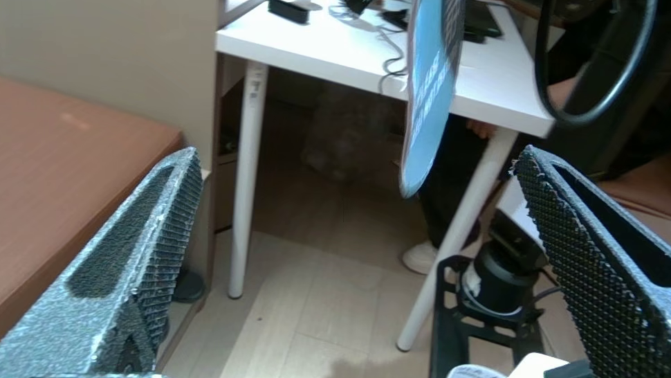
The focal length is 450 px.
Q: Need depth of the surface at <662, 199> from the camera. Answer in cm. Tell me briefly.
A: 119.1 cm, roughly.
Q: Depth check: is the surface at <41, 193> in front of the surface at <66, 10> from the camera's point of view? True or false?
A: true
Q: What distance is the surface at <152, 149> from the camera at? Answer in cm. Answer in a sentence.
A: That's 79.4 cm.
Q: Pick the nearer of the surface at <190, 21> and the surface at <137, 109>. Tell me briefly.
A: Looks like the surface at <190, 21>.
Q: how far is it the surface at <662, 199> to the surface at <66, 10>
Answer in cm. Tell me briefly.
A: roughly 143.7 cm
Q: Can you tell how far the surface at <398, 49> is from the camera? Answer in cm. Answer in a sentence.
A: I'd estimate 84.5 cm.
